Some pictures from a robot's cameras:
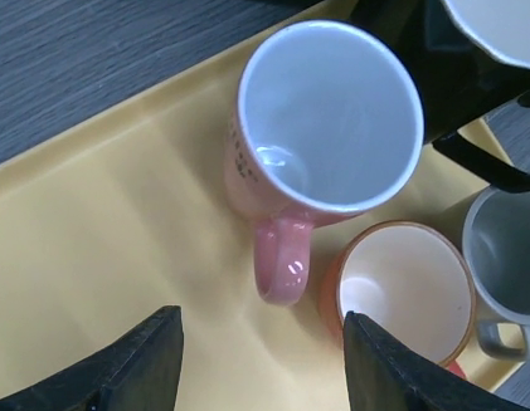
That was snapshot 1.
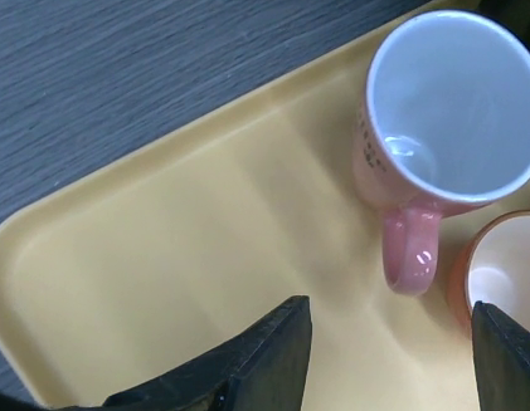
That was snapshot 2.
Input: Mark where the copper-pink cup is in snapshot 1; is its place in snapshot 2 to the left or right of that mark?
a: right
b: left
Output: a
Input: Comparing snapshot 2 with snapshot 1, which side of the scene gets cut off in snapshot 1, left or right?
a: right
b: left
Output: b
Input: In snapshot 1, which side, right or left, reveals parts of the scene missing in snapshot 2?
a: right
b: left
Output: a
